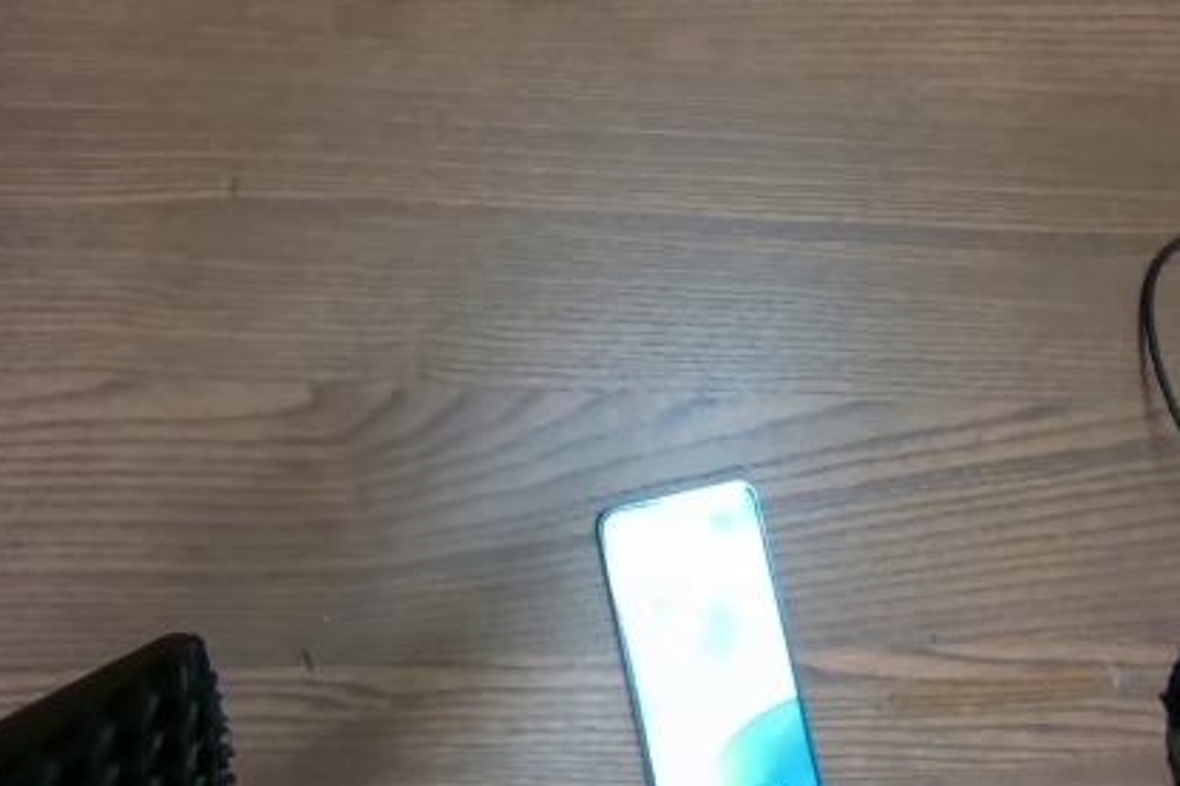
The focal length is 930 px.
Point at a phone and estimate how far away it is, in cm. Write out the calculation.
Location: (685, 549)
Opposite edges: (634, 689), (789, 655)
Apparent size = √((789 - 634)² + (689 - 655)²) = 159 px
Real size ≈ 7.3 cm
Depth = focal length · real size / apparent size = 930 · 7.3 / 159 = 42.7 cm
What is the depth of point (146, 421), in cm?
40.2
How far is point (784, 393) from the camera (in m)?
0.46
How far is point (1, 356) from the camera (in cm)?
39.6
